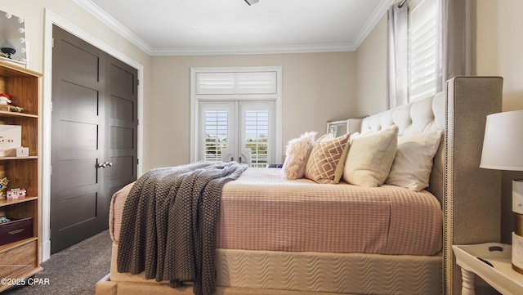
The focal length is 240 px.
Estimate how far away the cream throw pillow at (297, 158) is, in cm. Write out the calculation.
Edge pixels: (305, 132), (289, 180)
True size ~ 41.3 cm
Size in the image = sqrt((305 - 289)**2 + (180 - 132)**2) = 51 px
Distance from the camera = focal length * true size / size in the image = 240 * 41.3 / 51 = 194.4 cm
